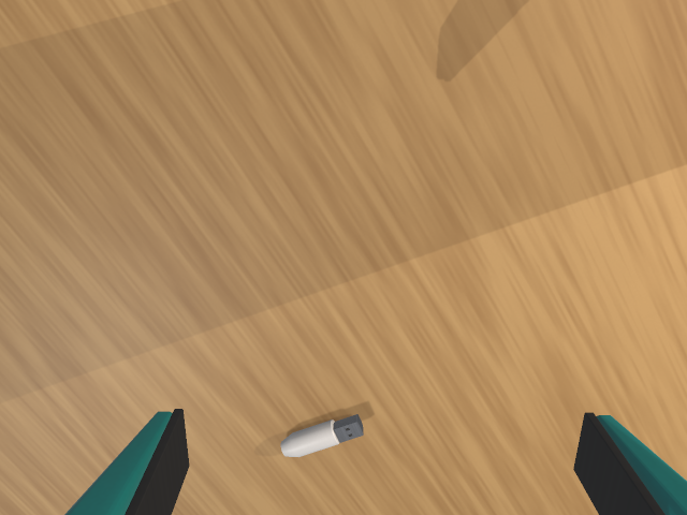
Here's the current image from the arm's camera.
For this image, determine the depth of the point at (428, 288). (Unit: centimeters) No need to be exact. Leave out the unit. 23
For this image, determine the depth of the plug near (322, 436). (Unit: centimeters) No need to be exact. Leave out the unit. 25
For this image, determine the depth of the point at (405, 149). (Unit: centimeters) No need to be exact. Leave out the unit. 21
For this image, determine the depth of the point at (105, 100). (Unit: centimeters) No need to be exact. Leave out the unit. 21
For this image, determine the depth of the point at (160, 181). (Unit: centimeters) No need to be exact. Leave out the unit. 22
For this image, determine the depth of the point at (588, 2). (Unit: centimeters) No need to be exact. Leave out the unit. 19
